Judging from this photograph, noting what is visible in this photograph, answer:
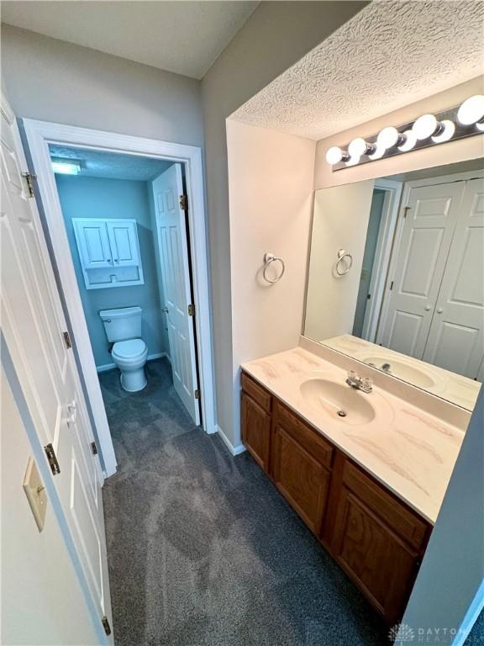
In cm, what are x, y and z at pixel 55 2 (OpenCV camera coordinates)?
(-72, -123, 100)

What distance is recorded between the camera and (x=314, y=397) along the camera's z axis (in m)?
1.62

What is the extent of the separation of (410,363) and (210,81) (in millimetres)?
1884

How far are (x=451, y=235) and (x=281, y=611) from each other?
1.88m

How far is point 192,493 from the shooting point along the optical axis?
1726mm

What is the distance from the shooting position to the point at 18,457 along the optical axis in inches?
21.4

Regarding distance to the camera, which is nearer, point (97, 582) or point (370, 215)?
point (97, 582)

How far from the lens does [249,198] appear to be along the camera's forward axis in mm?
1521

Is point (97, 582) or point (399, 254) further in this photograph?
point (399, 254)

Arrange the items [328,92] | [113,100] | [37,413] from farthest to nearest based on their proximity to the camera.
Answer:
1. [113,100]
2. [328,92]
3. [37,413]

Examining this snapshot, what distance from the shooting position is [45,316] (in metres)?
1.09

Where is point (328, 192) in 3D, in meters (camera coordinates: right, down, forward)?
(0.57, -0.85, 1.69)

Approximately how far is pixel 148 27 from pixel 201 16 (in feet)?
0.81

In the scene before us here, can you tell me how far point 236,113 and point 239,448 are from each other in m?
2.17

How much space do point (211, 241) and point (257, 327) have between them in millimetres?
666

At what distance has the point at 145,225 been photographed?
3076 millimetres

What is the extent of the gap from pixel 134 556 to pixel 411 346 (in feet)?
6.15

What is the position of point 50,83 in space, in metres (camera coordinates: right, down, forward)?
(-0.90, -1.12, 1.22)

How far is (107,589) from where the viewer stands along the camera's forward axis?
1.21m

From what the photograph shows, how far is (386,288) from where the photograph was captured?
1.47 meters

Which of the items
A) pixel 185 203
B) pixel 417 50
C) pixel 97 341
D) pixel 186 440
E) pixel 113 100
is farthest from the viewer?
pixel 97 341

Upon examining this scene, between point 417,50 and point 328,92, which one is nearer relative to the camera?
point 417,50

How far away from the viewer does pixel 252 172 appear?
1496 mm
